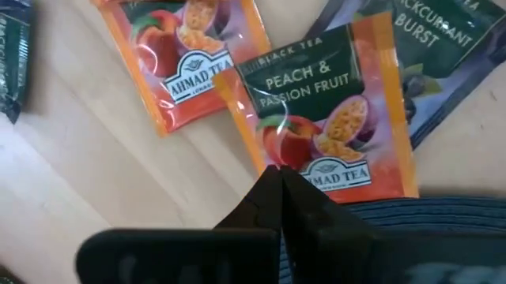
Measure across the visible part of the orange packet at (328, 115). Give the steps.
True size: about 6.5 cm
Opposite edges: (239, 129), (403, 104)
Size in the image = sqrt((403 - 239)^2 + (129 - 104)^2) = 166 px
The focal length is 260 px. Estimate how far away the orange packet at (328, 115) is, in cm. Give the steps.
Depth = focal length * true size / size in the image = 260 * 6.5 / 166 = 10.2 cm
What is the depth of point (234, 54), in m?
0.105
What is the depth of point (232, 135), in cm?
12.2
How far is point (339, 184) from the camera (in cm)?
11.3
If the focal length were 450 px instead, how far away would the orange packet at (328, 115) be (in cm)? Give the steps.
Depth = focal length * true size / size in the image = 450 * 6.5 / 166 = 17.6 cm
